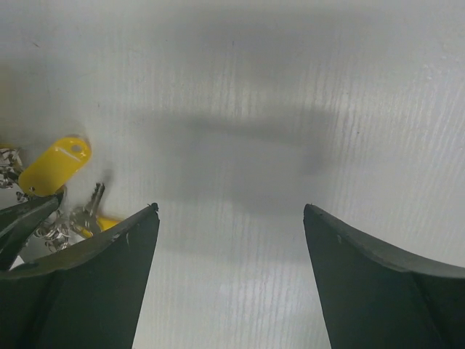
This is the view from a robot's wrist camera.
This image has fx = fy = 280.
> If this photo were turned upside down, which would then appear lower in it: the silver key at pixel [83, 217] or the yellow tag at pixel [68, 154]?
the yellow tag
> If the gripper ignored the item closer to the image's top edge, which of the silver key at pixel [83, 217] or the yellow tag at pixel [68, 154] would it pick?
the silver key
